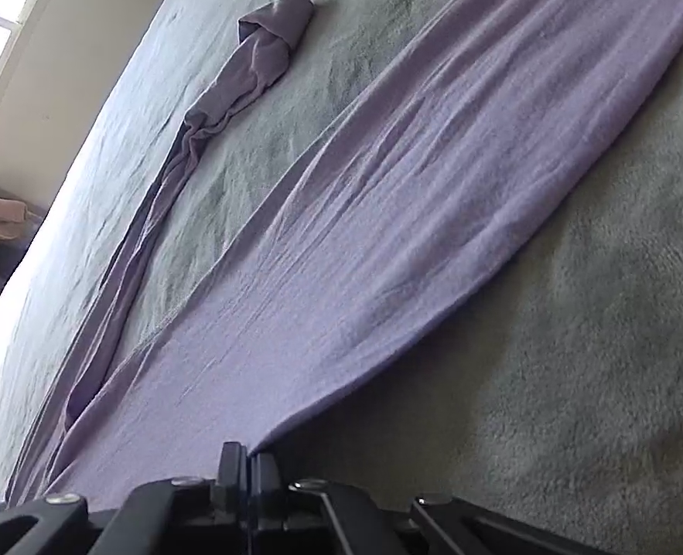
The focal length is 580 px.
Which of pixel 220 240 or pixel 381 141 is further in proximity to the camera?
pixel 220 240

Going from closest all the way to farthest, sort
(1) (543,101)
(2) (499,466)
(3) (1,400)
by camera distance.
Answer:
1. (2) (499,466)
2. (1) (543,101)
3. (3) (1,400)

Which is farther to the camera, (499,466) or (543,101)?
(543,101)

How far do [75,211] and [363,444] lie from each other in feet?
3.357

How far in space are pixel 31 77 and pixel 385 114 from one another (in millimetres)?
2762

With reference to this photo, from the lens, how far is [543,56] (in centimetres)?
15.1

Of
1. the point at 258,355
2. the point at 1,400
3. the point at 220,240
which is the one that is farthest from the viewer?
the point at 1,400

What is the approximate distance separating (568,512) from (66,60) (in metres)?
2.846

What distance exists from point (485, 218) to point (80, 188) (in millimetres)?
1137

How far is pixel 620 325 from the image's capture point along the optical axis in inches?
4.13

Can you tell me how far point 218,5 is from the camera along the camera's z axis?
2.095 feet

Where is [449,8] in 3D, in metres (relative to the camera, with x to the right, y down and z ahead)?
(0.043, -0.099, 0.195)

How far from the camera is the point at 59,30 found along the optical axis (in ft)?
7.523

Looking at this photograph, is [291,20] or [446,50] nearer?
[446,50]

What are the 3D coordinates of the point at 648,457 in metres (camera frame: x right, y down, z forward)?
(0.056, 0.030, 0.089)

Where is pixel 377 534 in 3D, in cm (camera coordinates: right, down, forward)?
(0.6, 3.7, 7.8)

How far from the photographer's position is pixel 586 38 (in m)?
0.139

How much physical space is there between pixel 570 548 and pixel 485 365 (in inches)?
2.44

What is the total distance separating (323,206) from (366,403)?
0.295ft

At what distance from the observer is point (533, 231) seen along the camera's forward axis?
0.436 ft

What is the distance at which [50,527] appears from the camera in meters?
0.068

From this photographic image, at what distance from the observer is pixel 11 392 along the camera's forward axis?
2.690ft

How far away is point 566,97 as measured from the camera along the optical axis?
0.454 feet
